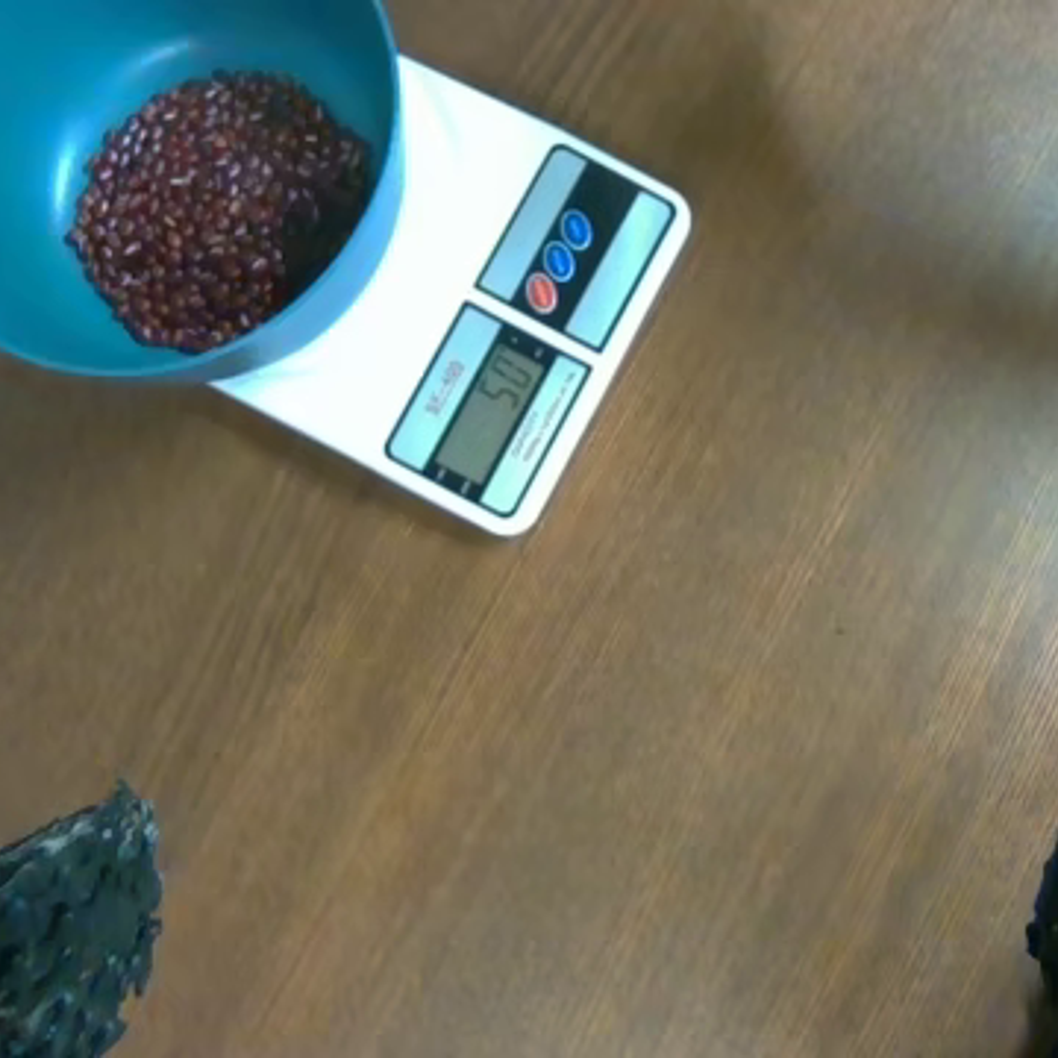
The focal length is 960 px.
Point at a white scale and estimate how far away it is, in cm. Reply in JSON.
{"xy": [451, 383], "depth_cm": 36.5}
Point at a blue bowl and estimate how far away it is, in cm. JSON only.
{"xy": [27, 74], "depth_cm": 33.6}
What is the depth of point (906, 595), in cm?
36.9
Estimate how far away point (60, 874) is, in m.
0.079
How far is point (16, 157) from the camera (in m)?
0.341
